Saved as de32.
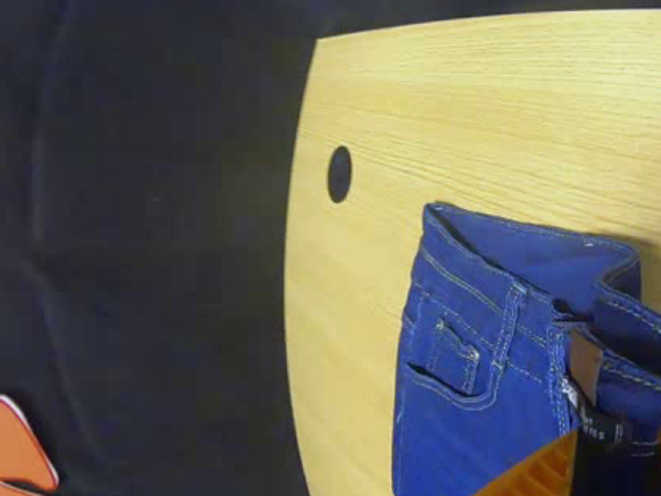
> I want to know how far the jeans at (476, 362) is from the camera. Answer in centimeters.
roughly 28.0 cm
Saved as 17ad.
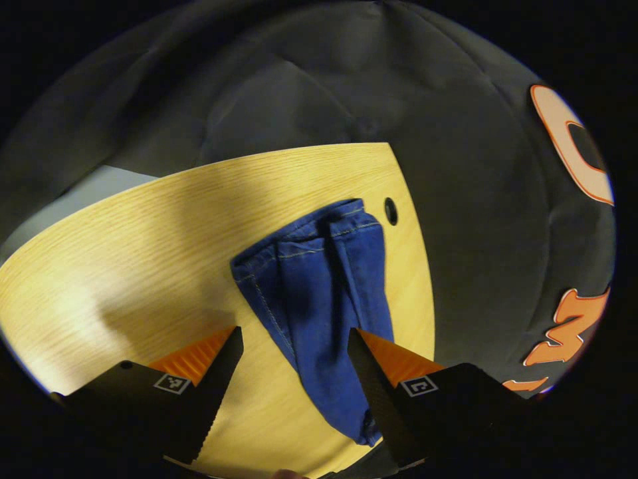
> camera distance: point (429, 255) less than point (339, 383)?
nope
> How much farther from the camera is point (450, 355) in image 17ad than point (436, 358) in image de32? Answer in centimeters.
33.1 cm
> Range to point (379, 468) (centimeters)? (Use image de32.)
roughly 45.6 cm
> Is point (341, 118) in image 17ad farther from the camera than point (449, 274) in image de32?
yep
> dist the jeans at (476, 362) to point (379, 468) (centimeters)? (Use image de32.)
roughly 24.5 cm
